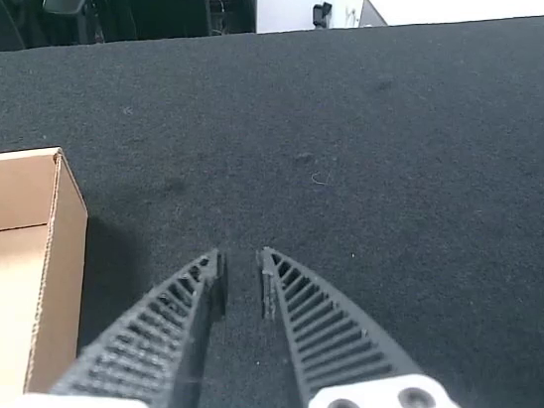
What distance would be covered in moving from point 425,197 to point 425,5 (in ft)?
2.80

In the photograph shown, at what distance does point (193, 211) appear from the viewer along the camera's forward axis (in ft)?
0.84

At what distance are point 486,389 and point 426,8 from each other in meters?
0.95

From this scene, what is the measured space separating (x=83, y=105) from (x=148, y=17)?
108.9 cm

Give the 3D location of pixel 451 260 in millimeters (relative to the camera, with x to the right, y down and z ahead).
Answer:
(93, 29, 237)

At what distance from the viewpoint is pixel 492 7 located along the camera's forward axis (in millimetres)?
807

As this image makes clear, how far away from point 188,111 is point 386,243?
6.47 inches

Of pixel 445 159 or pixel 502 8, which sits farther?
pixel 502 8

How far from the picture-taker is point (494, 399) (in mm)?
193

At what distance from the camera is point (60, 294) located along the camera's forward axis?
0.18 metres

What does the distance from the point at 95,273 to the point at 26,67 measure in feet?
0.70

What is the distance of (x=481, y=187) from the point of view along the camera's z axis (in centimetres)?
27.1

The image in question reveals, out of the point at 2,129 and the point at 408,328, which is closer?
the point at 408,328

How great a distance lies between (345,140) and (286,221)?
0.08 m

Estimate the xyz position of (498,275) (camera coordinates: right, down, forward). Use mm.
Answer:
(114, 36, 232)

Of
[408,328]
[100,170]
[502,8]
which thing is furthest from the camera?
[502,8]

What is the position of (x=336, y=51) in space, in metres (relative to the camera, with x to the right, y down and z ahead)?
(0.052, -0.124, 0.364)

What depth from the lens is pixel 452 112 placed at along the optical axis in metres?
0.32

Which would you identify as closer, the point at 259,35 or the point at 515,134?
the point at 515,134

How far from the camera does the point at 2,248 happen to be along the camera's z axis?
0.24 meters

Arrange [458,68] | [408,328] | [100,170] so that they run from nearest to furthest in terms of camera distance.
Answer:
[408,328], [100,170], [458,68]

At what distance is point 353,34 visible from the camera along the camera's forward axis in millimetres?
382

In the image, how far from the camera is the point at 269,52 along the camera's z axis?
0.36 metres
